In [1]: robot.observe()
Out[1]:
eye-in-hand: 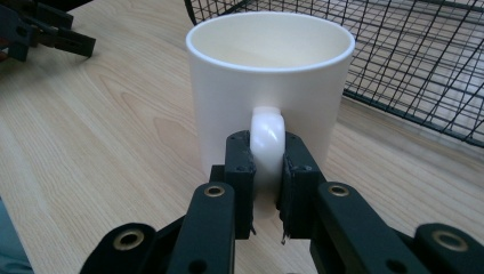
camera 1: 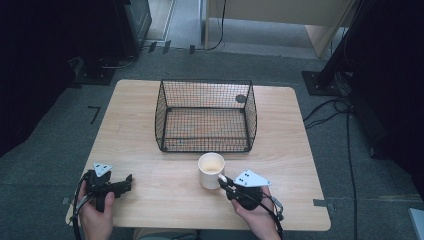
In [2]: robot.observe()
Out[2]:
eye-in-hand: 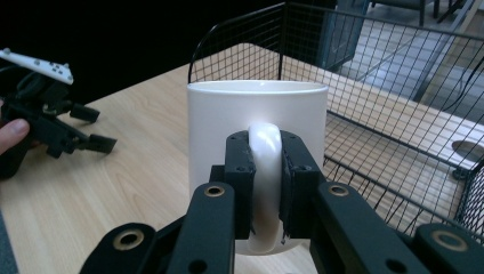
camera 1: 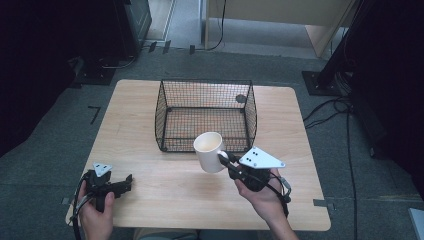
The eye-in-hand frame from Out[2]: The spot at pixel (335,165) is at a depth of 35 centimetres.
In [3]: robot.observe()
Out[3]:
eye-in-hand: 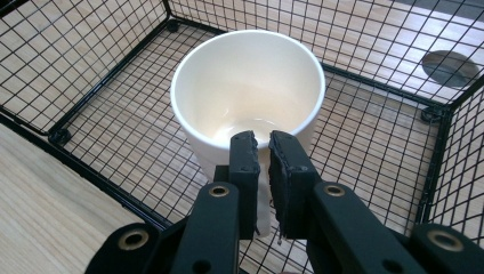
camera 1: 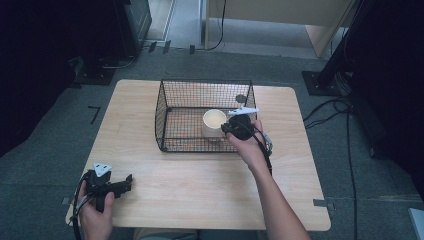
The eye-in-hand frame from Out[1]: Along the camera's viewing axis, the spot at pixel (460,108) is 20 centimetres out.
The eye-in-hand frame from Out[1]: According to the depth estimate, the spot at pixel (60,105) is 26 centimetres from the camera.
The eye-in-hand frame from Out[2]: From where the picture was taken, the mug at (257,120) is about 10 centimetres away.
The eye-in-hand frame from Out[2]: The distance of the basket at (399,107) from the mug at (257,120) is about 45 centimetres.
